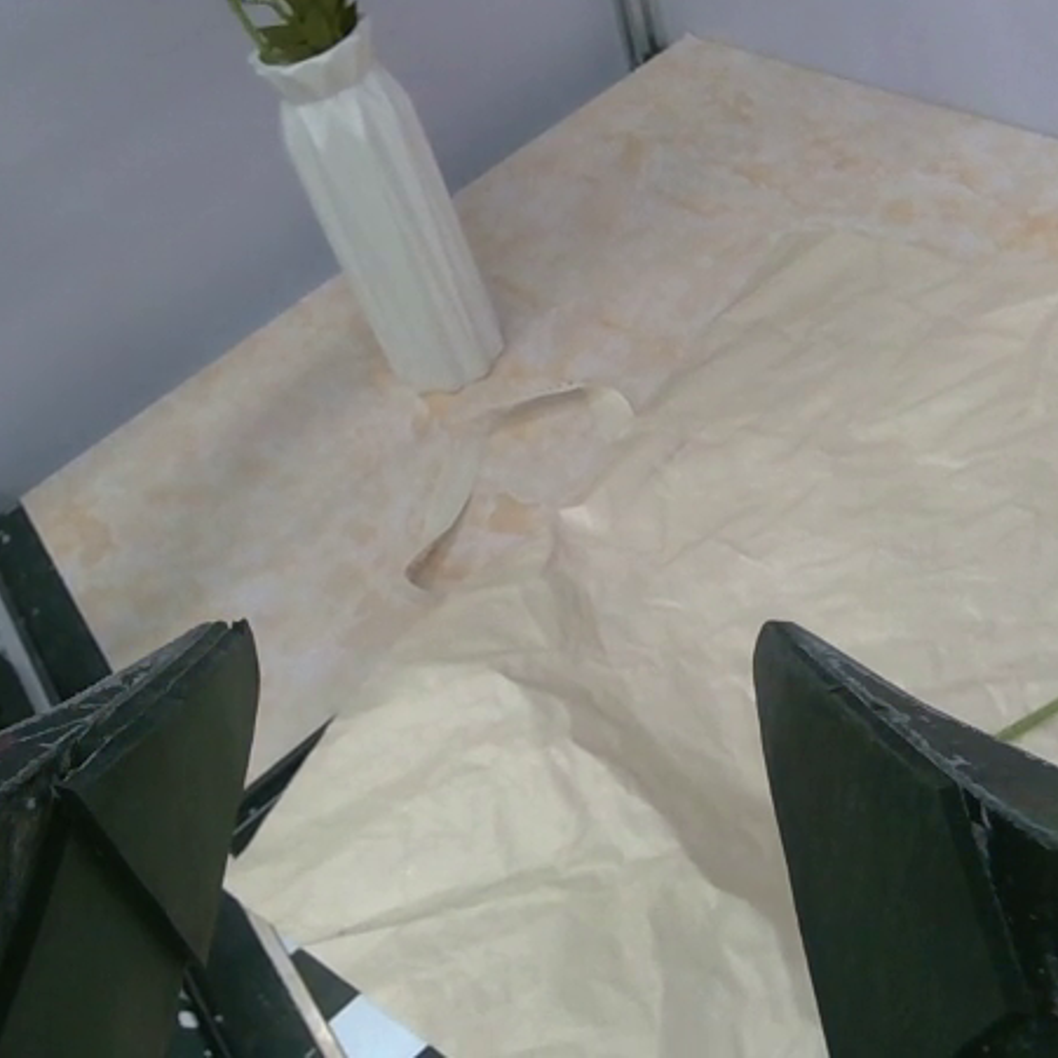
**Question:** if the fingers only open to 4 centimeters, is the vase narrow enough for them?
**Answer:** No

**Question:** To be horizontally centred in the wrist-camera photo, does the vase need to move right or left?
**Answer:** Right

